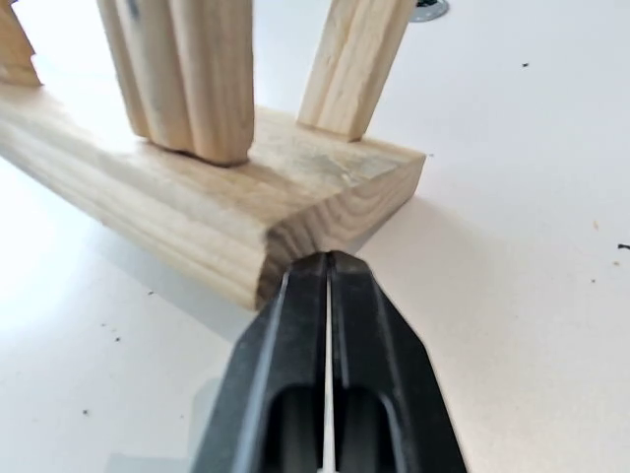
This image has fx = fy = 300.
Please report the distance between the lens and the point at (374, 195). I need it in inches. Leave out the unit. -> 4.9
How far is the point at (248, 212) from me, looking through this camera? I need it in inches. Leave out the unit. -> 3.1
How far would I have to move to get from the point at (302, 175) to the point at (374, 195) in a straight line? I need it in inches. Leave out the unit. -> 1.4
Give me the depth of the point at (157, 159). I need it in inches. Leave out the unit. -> 3.9
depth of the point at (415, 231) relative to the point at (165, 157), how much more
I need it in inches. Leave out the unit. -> 2.2
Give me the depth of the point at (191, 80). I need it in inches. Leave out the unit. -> 3.3
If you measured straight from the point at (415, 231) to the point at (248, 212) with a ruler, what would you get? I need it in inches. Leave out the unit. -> 4.1
